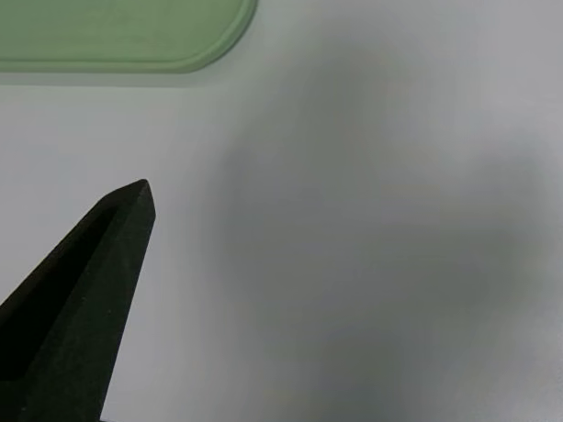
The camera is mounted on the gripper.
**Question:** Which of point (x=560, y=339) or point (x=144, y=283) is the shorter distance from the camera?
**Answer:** Point (x=560, y=339).

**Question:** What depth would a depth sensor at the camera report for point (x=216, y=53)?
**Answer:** 24.6 centimetres.

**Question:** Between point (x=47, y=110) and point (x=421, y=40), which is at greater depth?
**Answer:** Point (x=47, y=110).

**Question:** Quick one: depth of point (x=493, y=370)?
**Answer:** 20.3 centimetres.

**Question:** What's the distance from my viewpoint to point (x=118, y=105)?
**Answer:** 26.0 centimetres.

